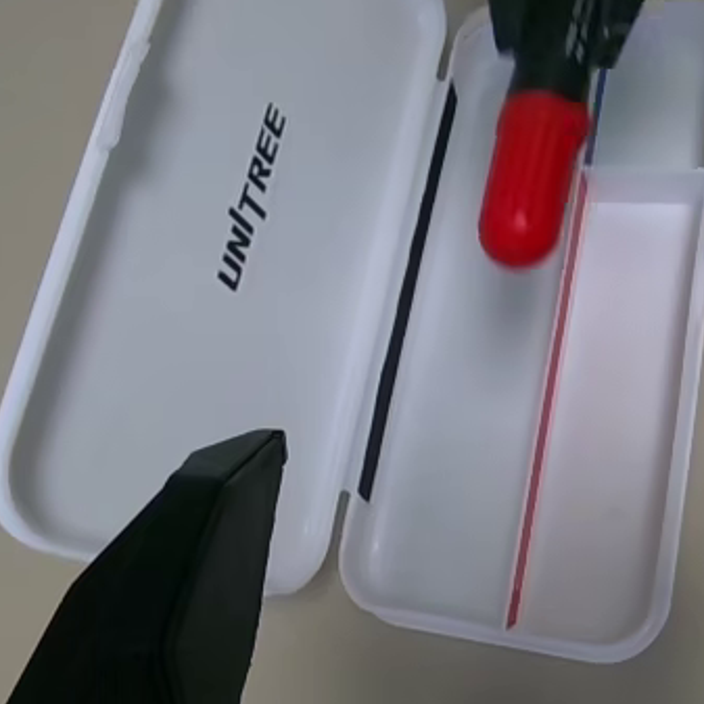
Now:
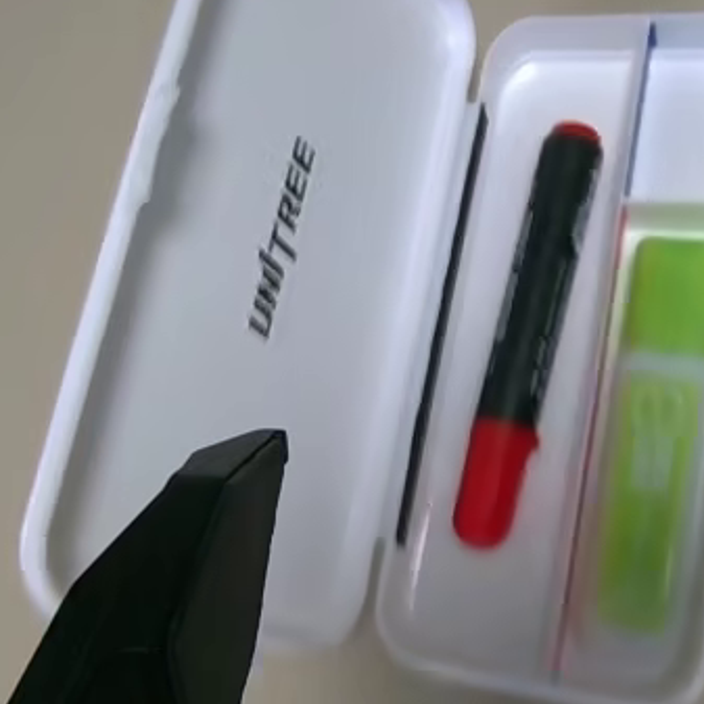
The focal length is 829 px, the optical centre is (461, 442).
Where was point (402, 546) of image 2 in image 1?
[366, 499]
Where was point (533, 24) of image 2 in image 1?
hidden
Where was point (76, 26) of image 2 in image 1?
[62, 8]
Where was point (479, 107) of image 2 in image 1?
[448, 84]
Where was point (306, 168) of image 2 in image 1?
[276, 133]
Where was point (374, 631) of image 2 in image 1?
[337, 581]
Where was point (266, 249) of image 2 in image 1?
[236, 207]
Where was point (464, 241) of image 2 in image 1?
[433, 211]
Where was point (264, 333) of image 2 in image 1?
[232, 286]
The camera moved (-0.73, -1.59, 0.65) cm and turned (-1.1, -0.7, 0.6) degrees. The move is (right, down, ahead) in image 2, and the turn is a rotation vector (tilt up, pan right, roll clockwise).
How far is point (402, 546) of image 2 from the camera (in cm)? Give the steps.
Match in image 1: (366, 499)
Lens distortion: small
Without the rotation = (366, 499) rotated by (1.1, 0.7, -0.6) degrees = (377, 484)
Disparity in y = 484 - 546 = -62 px
Pixels from centre = 484 - 442 = 42 px
Depth = (focal length · move down - pixels from centre · move ahead) / disparity = (829 · (-1.59) - 42 · 0.65) / (-62) = (-1318.11 - 27.3) / (-62) = -1345.41 / (-62) = 21.7 cm
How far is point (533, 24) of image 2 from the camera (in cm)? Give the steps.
Match in image 1: hidden, so can't triangulate
Depth by eye ≈ 24.6 cm
